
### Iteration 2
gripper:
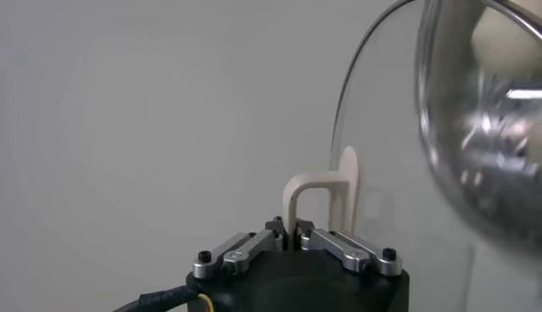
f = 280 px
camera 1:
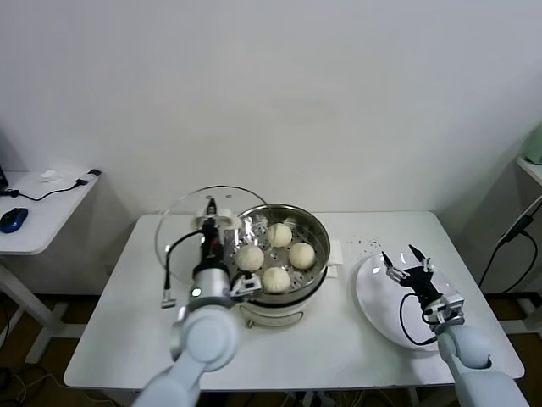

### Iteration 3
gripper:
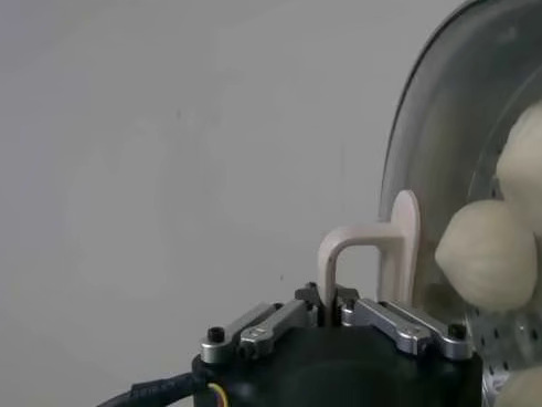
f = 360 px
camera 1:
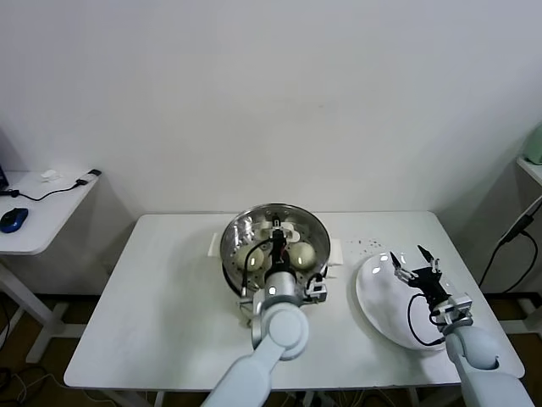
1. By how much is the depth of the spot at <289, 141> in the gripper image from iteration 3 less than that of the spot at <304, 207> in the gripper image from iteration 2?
7.9 cm
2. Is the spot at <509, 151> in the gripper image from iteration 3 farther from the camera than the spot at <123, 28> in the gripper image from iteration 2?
nope
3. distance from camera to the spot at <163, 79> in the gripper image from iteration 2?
52.3 cm
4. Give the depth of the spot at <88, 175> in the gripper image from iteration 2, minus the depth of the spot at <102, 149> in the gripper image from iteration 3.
7.8 cm
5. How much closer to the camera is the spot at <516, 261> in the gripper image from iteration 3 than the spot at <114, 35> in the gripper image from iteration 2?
29.8 cm
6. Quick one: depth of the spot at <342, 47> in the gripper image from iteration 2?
48.3 cm
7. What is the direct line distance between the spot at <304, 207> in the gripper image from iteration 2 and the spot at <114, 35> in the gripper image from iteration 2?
48.7 cm
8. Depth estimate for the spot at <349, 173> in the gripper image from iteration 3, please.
48.5 cm
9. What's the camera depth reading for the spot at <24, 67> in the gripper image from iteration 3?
50.0 cm
